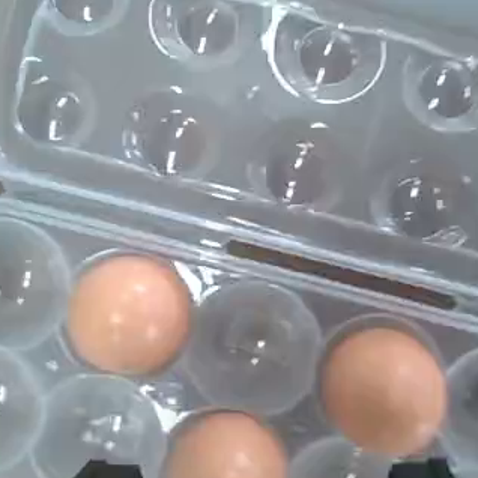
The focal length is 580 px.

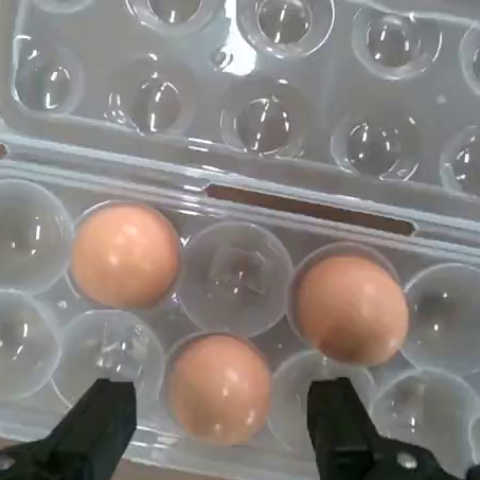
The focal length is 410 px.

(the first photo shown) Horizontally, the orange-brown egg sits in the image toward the left.
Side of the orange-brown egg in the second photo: left.
